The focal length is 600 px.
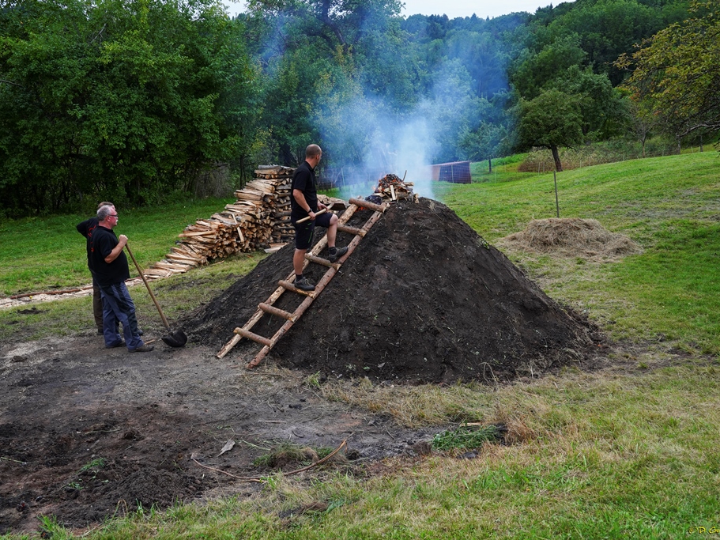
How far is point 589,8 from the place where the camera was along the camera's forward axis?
67732 mm

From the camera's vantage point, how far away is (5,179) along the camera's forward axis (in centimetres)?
1976

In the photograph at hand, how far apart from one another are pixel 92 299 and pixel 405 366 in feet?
23.5

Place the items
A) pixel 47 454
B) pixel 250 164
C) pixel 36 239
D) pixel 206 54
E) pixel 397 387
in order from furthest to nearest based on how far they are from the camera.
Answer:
pixel 250 164 → pixel 206 54 → pixel 36 239 → pixel 397 387 → pixel 47 454

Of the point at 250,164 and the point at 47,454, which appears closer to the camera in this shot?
the point at 47,454

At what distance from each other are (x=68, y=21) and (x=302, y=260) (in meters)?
17.9

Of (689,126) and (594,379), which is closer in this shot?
(594,379)

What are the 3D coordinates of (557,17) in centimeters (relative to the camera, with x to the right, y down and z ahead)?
(2369, -3024, 7246)

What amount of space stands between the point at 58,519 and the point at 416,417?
303 cm

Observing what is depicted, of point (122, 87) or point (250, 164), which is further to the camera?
point (250, 164)

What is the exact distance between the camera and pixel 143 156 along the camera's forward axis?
22083 mm

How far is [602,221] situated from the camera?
15.6 meters

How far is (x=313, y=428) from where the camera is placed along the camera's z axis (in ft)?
18.0

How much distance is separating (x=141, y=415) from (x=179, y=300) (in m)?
5.21

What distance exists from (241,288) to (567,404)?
16.6 ft

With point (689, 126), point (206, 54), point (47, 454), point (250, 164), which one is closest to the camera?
point (47, 454)

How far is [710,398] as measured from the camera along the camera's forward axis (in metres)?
5.68

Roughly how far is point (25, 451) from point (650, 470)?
16.1ft

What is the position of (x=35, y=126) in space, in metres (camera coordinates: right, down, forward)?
(-10.69, -4.71, 19.68)

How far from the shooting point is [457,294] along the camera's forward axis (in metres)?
7.43

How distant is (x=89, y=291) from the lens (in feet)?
40.5

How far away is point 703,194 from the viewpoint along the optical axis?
16.9 m

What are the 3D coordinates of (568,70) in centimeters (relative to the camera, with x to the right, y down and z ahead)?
(1701, -1624, 4926)
